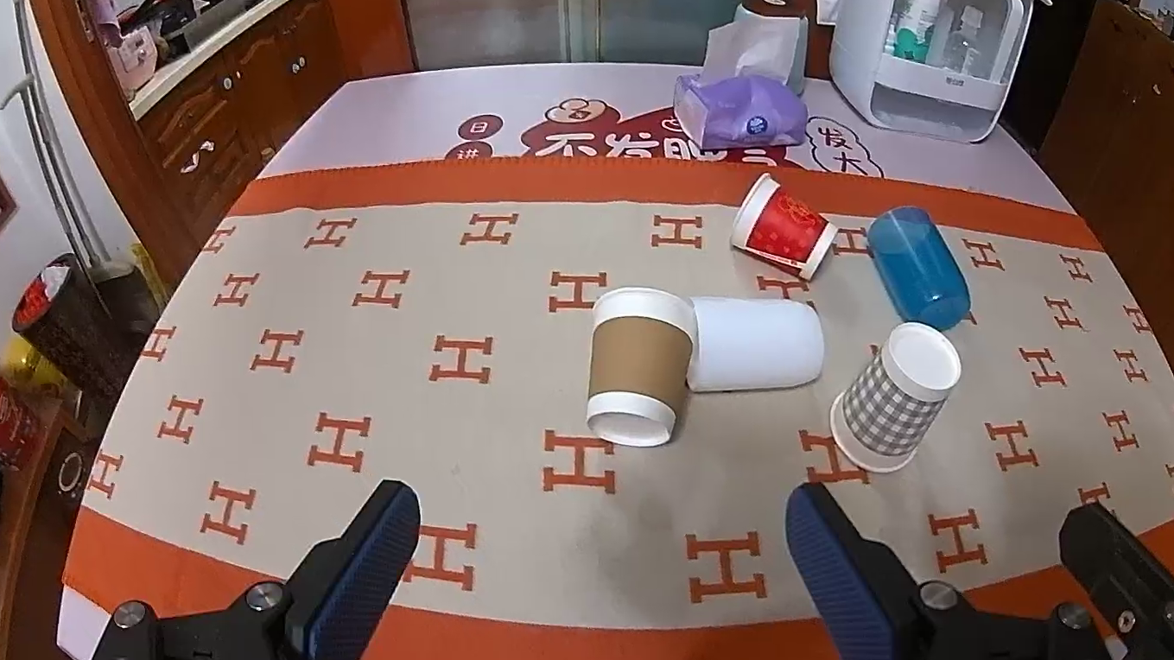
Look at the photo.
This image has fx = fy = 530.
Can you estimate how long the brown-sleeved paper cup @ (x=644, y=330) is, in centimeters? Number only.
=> 10.5
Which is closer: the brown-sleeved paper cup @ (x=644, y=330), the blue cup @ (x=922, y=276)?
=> brown-sleeved paper cup
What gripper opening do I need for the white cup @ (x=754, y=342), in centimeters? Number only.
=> 6.1
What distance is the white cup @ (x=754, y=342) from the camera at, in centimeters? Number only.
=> 34.3
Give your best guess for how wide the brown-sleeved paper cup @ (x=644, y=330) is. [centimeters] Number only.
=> 6.2
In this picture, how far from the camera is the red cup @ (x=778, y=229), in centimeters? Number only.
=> 41.7
